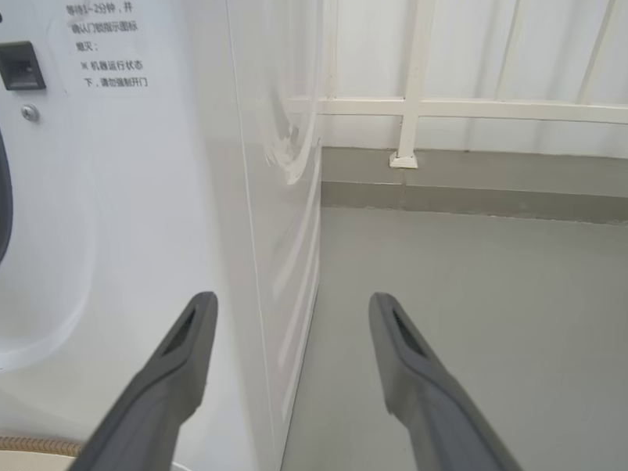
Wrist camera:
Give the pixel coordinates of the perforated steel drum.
perforated steel drum not found

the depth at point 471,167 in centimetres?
99.5

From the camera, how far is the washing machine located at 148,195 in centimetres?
17.1

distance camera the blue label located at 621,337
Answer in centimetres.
blue label not found

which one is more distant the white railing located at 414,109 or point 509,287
white railing located at 414,109

